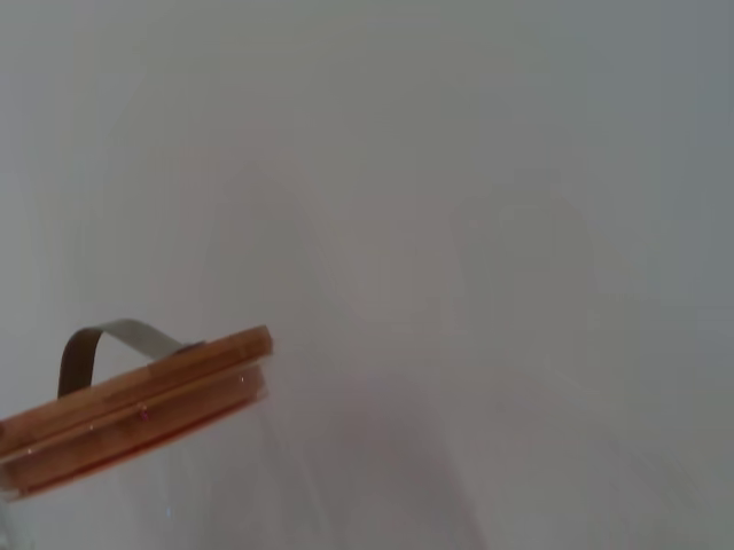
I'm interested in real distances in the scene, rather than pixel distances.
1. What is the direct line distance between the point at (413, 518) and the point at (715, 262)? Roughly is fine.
About 24 cm
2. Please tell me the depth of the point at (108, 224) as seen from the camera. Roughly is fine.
About 50 cm
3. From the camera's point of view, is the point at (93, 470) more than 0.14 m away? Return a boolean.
True
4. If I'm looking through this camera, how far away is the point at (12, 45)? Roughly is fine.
About 52 cm
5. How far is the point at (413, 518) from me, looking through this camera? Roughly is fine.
About 45 cm
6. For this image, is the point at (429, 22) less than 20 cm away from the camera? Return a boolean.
False
